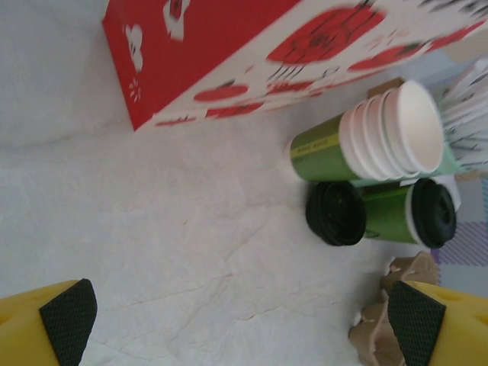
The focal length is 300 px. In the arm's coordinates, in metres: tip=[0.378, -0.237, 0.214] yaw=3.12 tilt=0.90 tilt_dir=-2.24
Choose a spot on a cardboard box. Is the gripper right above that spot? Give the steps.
Cardboard box: pixel (195, 60)
Spot straight below the gripper: (95, 269)
Error right in the image ~ 0.013 m
Error up in the image ~ 0.122 m
Image right, in the arm's axes = (cos(yaw), sin(yaw)) = (cos(3.12), sin(3.12)) = (-1.000, 0.022)
Image up, in the arm's axes = (-sin(yaw), cos(yaw)) = (-0.022, -1.000)
Move = error right * image right + error up * image up = 0.013 * (-1.000, 0.022) + 0.122 * (-0.022, -1.000) = (-0.016, -0.122) m
New position = tip + move = (0.378, -0.237) + (-0.016, -0.122) = (0.362, -0.359) m
Distance to move = sqrt((-0.016)**2 + (-0.122)**2) = 0.123 m
Lined up (within 0.02 m)? 0.123 >= 0.02, so no
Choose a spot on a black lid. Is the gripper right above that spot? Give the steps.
Black lid: pixel (336, 211)
Spot straight below the gripper: (95, 269)
Error right in the image ~ 0.287 m
Error up in the image ~ 0.065 m
Image right, in the arm's axes = (cos(yaw), sin(yaw)) = (cos(3.12), sin(3.12)) = (-1.000, 0.022)
Image up, in the arm's axes = (-sin(yaw), cos(yaw)) = (-0.022, -1.000)
Move = error right * image right + error up * image up = 0.287 * (-1.000, 0.022) + 0.065 * (-0.022, -1.000) = (-0.288, -0.059) m
New position = tip + move = (0.378, -0.237) + (-0.288, -0.059) = (0.090, -0.296) m
Distance to move = sqrt((-0.288)**2 + (-0.059)**2) = 0.294 m
Lined up (within 0.02 m)? 0.294 >= 0.02, so no
